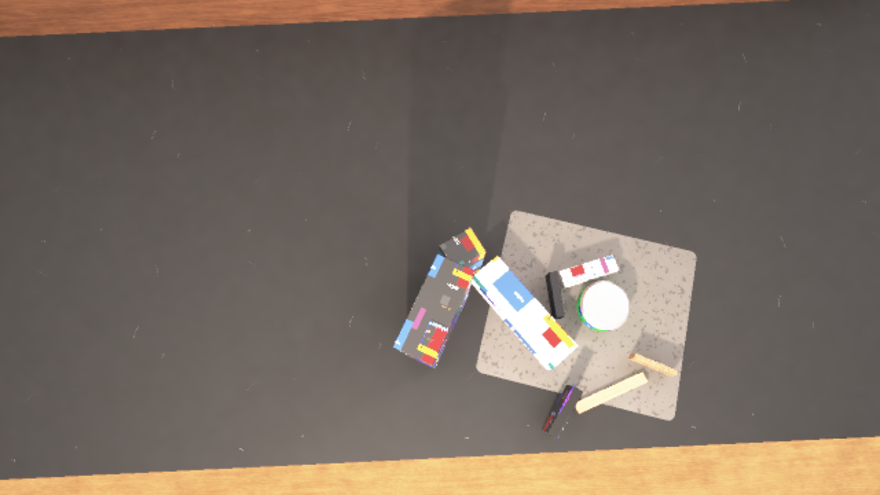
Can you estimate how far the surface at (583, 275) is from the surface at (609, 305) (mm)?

Approximately 68 mm

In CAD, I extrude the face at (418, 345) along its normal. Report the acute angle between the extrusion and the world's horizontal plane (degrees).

Approximately 90°

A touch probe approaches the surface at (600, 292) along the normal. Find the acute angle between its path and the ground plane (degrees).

Approximately 89°

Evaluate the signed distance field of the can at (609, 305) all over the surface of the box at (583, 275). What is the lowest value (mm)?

Approximately 8 mm

